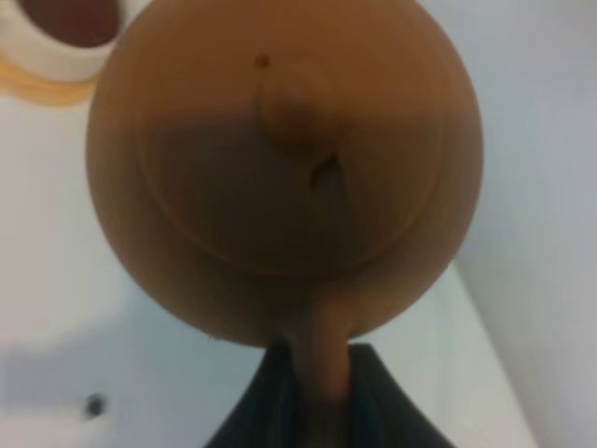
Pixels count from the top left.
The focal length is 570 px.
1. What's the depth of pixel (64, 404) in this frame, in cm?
24.7cm.
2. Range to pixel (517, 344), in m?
0.455m.
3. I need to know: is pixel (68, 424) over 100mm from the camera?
Yes.
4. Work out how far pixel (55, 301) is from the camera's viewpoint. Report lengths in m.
0.250m.
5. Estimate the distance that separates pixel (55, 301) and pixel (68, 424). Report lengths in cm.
5.3cm.
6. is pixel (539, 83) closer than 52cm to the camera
Yes.
